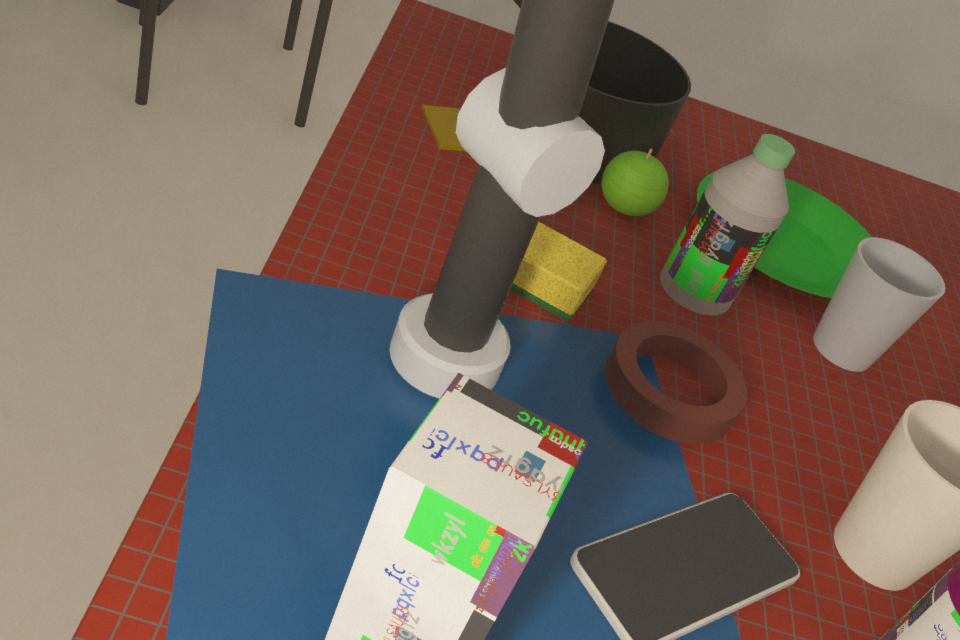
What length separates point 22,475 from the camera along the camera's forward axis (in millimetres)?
1614

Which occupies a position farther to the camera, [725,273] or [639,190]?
[639,190]

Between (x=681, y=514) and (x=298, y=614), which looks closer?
(x=298, y=614)

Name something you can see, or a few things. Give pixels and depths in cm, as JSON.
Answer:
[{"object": "cup", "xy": [876, 303], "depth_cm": 85.1}, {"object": "phone", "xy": [684, 569], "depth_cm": 66.6}]

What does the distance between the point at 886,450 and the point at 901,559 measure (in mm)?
75

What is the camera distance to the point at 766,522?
0.73 metres

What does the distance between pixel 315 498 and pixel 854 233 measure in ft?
2.23

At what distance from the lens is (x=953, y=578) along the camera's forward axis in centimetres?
59.3

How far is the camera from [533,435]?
1.457 ft

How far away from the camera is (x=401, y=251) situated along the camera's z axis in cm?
83.9

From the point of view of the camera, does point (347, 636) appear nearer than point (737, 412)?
Yes

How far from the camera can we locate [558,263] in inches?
32.72

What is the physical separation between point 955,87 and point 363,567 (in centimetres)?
262.3

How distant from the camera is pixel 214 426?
64.9 cm

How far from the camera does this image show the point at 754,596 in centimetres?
66.8

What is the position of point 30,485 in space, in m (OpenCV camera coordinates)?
(-0.702, 0.258, 1.605)

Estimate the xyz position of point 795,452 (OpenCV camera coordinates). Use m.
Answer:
(0.246, 0.103, 0.801)

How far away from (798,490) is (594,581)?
0.22 meters
